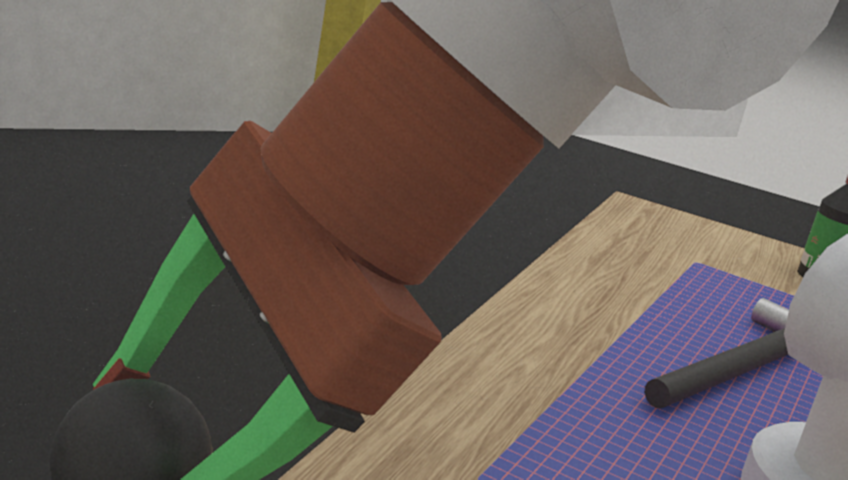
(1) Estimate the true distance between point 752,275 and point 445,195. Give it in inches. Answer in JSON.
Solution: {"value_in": 37.3}
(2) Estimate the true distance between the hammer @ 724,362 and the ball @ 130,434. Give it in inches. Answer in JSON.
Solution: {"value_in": 25.3}
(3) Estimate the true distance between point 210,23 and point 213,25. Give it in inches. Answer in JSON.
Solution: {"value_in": 0.6}
